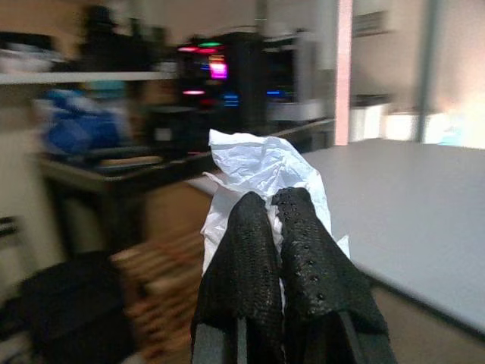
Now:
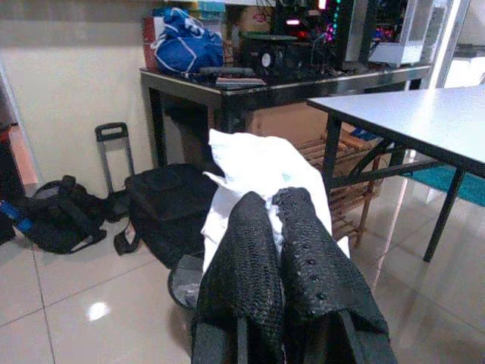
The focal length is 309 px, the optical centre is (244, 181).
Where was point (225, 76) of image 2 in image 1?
[117, 157]
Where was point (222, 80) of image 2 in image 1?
[113, 163]
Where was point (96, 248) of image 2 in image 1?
out of view
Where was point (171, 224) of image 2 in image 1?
[63, 338]
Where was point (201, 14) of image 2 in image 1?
[98, 92]
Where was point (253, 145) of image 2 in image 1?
moved
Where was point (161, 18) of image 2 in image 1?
[52, 101]
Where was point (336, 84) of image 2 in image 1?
hidden
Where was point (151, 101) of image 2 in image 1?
[50, 189]
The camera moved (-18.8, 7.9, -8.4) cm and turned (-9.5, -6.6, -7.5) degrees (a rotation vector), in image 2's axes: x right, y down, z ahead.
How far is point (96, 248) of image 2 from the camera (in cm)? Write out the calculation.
Same point in image 1: out of view, so can't triangulate
Depth ≈ 114.9 cm
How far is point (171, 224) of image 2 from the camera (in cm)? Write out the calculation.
Same point in image 1: (63, 338)
Lens distortion: small
Corrected for the turn = (63, 338) rotated by (9.5, 6.6, 7.5) degrees = (103, 252)
Shift in x = 103 - 171 = -68 px
Pixels from centre = 103 - 244 = -141 px
Depth = (focal length × move right - pixels from centre × move ahead) / shift = (309 × (-18.8) - (-141) × (-8.4)) / (-68) = (-5809.2 - 1184.4) / (-68) = -6993.6 / (-68) = 102.8 cm
